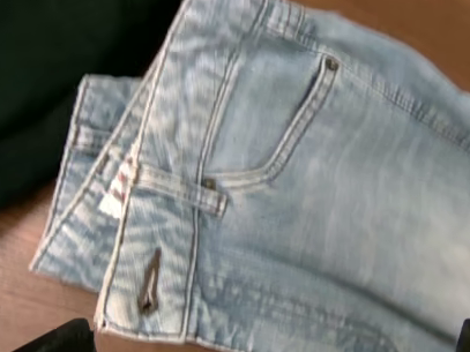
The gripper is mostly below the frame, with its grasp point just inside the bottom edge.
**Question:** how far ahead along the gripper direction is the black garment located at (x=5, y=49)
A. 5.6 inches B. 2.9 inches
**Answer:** A.

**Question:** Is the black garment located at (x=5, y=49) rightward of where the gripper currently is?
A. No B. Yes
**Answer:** A.

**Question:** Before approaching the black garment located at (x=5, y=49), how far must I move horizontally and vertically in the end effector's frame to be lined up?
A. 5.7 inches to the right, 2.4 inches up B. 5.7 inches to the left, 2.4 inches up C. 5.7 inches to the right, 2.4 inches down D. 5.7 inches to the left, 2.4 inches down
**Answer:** B.

